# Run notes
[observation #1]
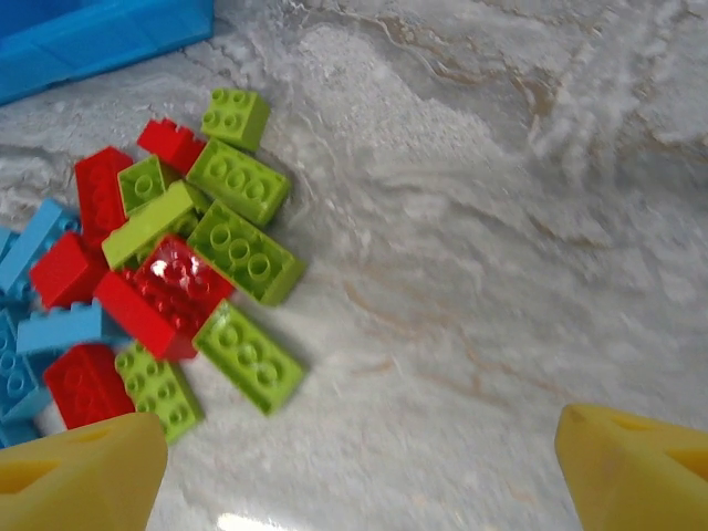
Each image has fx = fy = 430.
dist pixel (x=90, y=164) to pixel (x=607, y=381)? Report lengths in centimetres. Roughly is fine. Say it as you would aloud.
Thirty-three centimetres
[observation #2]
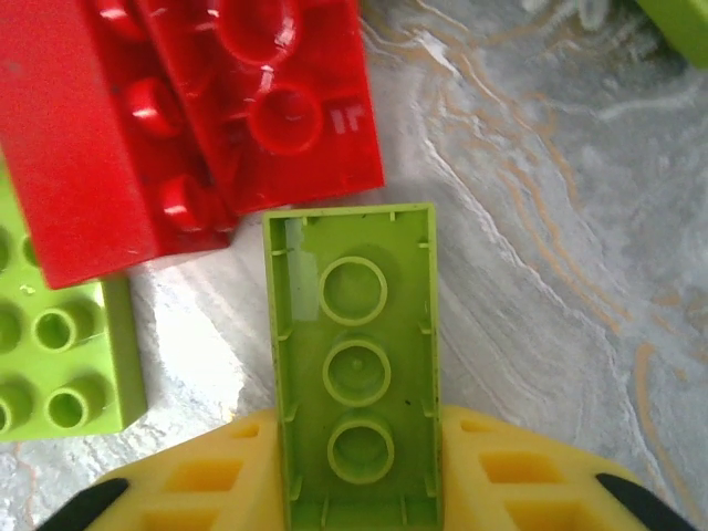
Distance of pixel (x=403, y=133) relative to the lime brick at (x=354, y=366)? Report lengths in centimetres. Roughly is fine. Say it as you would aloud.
Five centimetres
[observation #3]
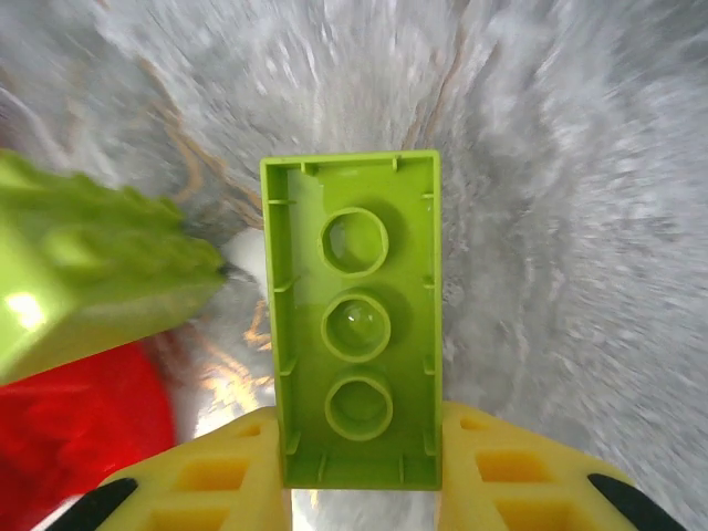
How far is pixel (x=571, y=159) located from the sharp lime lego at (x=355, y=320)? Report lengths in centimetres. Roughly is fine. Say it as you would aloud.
Eight centimetres
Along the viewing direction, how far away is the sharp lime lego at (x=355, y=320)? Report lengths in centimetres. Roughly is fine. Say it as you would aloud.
Nine centimetres
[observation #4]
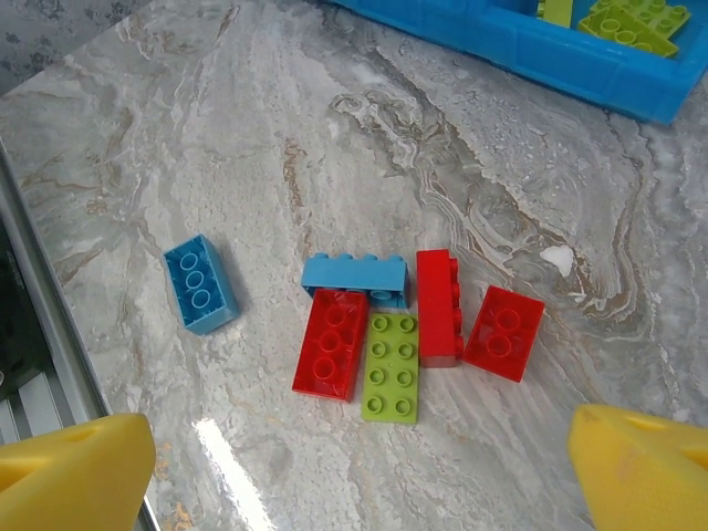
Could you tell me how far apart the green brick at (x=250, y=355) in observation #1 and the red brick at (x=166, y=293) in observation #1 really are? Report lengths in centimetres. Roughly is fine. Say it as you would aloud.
Six centimetres
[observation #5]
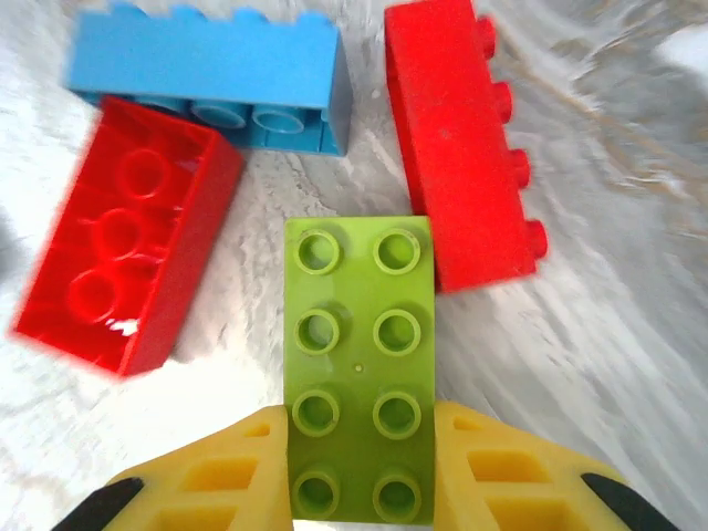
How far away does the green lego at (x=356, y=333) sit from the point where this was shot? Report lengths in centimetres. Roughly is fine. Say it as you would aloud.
Nine centimetres
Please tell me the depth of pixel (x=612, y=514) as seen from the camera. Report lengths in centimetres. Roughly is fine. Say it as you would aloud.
Five centimetres
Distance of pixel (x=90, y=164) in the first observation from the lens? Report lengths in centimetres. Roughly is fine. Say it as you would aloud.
Twenty-nine centimetres
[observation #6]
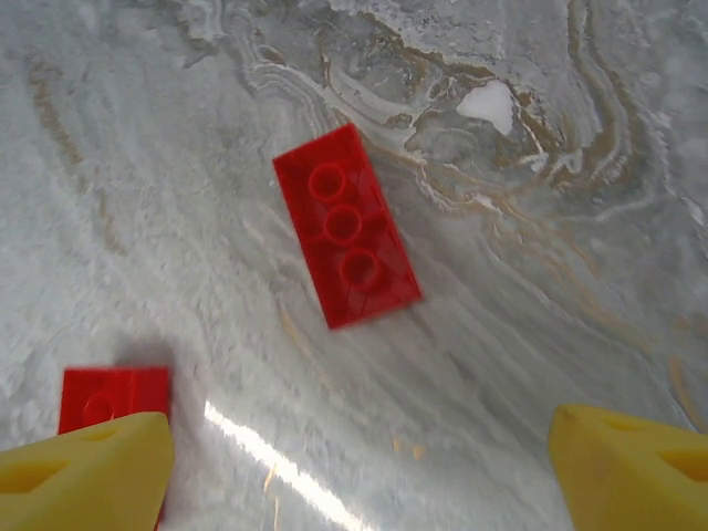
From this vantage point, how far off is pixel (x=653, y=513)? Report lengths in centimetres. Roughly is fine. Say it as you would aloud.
Six centimetres
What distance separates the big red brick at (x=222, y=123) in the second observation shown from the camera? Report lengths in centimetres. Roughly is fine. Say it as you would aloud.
Seven centimetres
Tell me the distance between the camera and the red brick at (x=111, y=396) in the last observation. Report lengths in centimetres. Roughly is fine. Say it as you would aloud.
Sixteen centimetres
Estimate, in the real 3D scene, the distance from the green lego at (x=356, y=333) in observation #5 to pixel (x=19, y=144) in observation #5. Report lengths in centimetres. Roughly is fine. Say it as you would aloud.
Thirteen centimetres
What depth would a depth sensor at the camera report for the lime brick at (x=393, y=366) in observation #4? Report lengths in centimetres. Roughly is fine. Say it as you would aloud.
Twenty-five centimetres
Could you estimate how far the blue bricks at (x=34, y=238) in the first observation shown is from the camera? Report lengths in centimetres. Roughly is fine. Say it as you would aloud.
Twenty-seven centimetres
